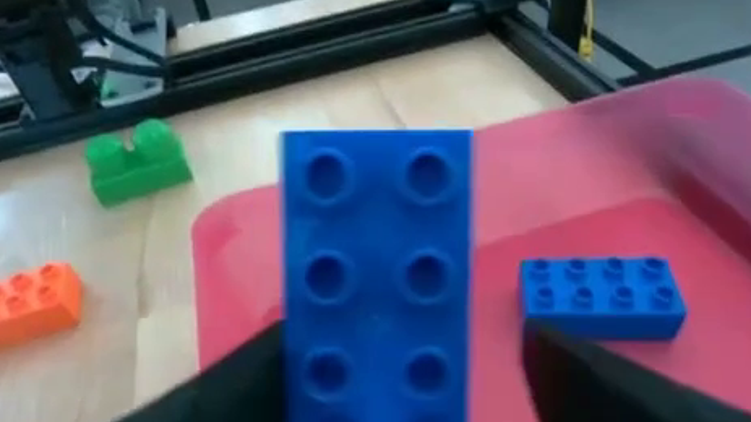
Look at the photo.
Numbering them 1 and 2 from the right in this photo, which gets number 1, the blue block @ x=377, y=200 or the orange block @ x=23, y=309?
Answer:
the blue block
Sorting the blue block @ x=377, y=200 and the orange block @ x=23, y=309 by pixel x in ascending order, which comes first, the orange block @ x=23, y=309 or the blue block @ x=377, y=200?
Answer:
the orange block
